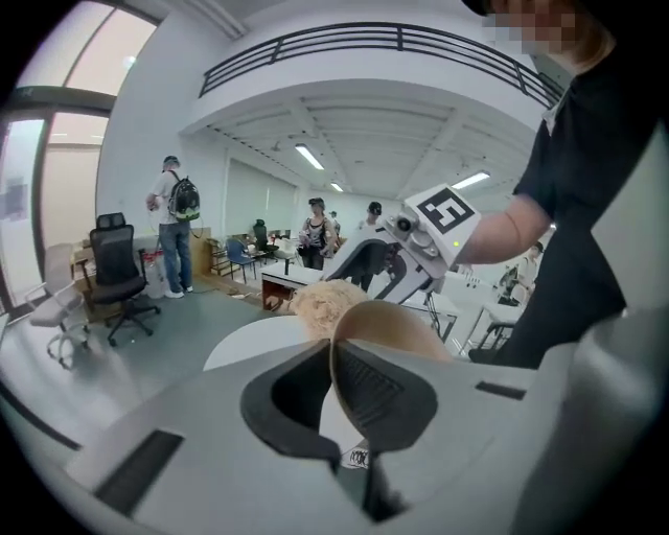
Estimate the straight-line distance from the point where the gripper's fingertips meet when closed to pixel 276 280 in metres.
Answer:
1.542

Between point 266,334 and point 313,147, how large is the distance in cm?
372.5

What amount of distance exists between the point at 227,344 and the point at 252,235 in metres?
4.234

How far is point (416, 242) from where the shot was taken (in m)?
0.169

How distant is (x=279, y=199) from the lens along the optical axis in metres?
4.920

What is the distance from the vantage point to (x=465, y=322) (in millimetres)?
1753

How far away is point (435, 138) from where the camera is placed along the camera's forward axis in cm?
178.5

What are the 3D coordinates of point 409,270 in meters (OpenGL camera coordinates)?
(0.090, -0.007, -0.174)

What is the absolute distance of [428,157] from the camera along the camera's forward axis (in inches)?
89.73

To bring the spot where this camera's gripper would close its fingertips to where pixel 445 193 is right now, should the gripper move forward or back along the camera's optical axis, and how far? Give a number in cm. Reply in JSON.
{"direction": "forward", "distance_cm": 5.1}

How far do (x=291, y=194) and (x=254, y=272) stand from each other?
3528mm

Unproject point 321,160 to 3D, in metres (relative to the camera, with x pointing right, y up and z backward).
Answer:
(-0.284, 2.636, -3.576)

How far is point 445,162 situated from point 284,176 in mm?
4570

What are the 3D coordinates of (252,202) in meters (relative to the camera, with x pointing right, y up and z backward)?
(-2.134, 1.647, -3.776)

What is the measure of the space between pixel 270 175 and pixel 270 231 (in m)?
1.748

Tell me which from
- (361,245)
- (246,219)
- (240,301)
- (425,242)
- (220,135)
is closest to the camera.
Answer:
(425,242)

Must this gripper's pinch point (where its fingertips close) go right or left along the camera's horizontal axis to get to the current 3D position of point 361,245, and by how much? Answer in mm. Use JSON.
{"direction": "right", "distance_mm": 29}

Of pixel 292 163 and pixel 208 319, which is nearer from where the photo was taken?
pixel 208 319

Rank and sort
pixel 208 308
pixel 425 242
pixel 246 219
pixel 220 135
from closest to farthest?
pixel 425 242
pixel 208 308
pixel 220 135
pixel 246 219

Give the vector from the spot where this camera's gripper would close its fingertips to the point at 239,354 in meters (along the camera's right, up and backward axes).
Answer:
(-0.275, -0.210, -0.269)

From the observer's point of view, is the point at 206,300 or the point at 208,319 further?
the point at 206,300

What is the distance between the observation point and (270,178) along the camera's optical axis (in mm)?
4182

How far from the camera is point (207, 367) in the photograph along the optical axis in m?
0.301

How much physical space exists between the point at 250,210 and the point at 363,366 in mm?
4532

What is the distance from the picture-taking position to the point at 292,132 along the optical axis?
7.687 ft

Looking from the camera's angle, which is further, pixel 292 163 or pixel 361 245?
pixel 292 163

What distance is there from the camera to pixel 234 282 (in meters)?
2.441
